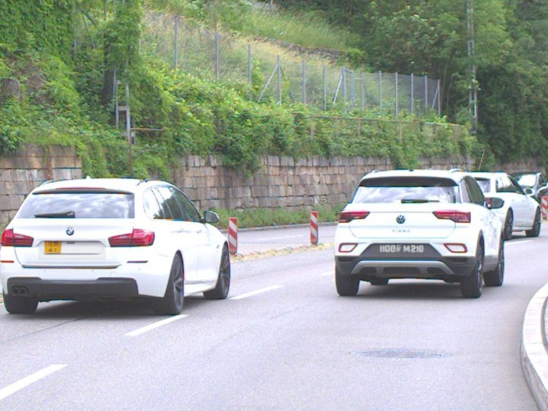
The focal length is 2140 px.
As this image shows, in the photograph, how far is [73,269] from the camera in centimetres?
2142

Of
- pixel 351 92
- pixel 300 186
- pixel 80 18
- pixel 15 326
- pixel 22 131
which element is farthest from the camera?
pixel 351 92

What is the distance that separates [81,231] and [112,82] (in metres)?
32.2

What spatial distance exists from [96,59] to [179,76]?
231 cm

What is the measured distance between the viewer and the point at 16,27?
1932 inches

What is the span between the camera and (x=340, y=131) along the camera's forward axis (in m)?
65.0

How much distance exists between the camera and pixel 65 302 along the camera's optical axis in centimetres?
2218

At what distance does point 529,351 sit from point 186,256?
5.09m

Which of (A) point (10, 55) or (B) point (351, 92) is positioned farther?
(B) point (351, 92)

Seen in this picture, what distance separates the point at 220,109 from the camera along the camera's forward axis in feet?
183

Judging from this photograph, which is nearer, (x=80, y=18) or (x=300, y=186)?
(x=80, y=18)

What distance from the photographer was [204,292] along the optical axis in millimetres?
23445

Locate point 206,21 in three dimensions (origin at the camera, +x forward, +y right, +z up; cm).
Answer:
(6275, -199, 535)

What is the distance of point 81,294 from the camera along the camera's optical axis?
70.1ft

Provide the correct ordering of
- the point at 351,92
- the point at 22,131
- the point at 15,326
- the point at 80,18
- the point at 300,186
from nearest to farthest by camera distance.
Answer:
1. the point at 15,326
2. the point at 22,131
3. the point at 80,18
4. the point at 300,186
5. the point at 351,92

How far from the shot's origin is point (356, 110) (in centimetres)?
6884

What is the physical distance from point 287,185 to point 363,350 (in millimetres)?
41146

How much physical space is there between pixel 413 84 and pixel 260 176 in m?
21.5

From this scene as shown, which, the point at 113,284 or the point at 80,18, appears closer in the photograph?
the point at 113,284

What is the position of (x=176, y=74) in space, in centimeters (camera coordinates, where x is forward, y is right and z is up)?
(5506, -252, 336)

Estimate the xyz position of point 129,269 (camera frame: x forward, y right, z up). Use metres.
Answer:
(21.34, -1.44, -0.64)

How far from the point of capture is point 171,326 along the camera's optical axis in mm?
20991

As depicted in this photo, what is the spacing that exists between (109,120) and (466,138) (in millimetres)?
29360
